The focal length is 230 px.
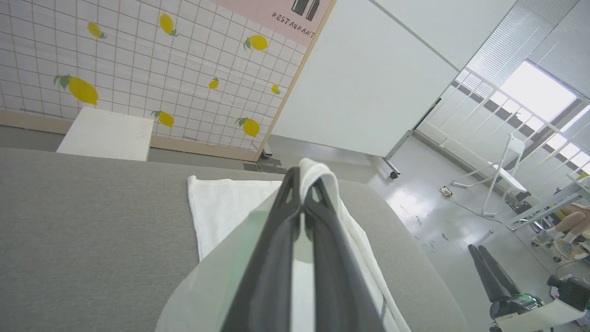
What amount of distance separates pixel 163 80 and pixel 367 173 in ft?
4.84

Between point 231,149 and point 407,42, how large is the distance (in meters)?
1.09

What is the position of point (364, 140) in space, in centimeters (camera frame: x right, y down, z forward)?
(51.4, -12.9, 163.9)

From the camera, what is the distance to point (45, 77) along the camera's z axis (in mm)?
664

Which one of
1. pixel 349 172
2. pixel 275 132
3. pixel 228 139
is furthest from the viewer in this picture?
pixel 349 172

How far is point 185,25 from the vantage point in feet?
2.28

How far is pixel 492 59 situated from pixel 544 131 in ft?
3.66

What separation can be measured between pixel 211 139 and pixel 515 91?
3.78 metres

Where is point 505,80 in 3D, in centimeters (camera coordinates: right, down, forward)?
(274.1, -100.7, 279.3)

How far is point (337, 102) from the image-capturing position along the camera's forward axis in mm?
1326

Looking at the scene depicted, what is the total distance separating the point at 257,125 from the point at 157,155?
17.47 inches

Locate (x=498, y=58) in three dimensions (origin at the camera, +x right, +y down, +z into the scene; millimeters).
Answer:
(2603, -1263, 2753)

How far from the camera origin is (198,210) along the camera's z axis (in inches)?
16.16

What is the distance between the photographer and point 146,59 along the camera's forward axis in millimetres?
725

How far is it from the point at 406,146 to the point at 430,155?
0.42 m

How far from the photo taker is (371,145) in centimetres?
170.3

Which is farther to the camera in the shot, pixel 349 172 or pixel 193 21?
pixel 349 172

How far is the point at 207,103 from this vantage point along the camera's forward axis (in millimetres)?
894

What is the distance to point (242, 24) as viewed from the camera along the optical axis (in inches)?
29.34

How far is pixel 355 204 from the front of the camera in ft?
2.23

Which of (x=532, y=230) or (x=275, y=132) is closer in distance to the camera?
(x=275, y=132)

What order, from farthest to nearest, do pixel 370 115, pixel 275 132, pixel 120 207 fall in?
pixel 370 115 → pixel 275 132 → pixel 120 207

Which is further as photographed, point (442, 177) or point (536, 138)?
point (536, 138)
